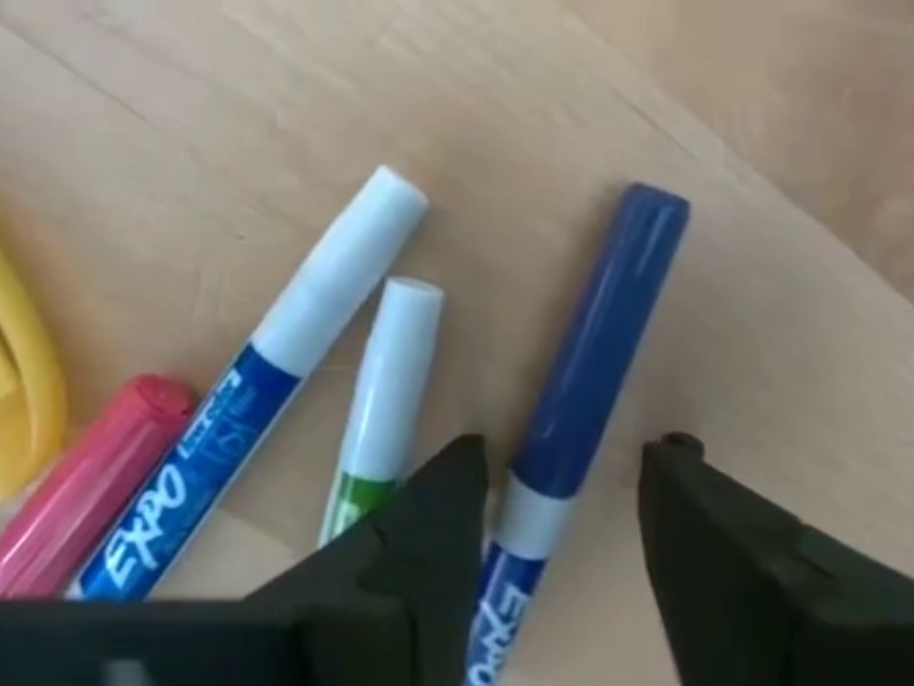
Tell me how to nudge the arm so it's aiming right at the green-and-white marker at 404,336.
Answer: left by 1.0 inches / up by 1.0 inches
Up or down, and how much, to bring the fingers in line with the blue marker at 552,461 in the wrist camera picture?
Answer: up by 0.2 inches
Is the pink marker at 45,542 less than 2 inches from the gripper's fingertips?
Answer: no
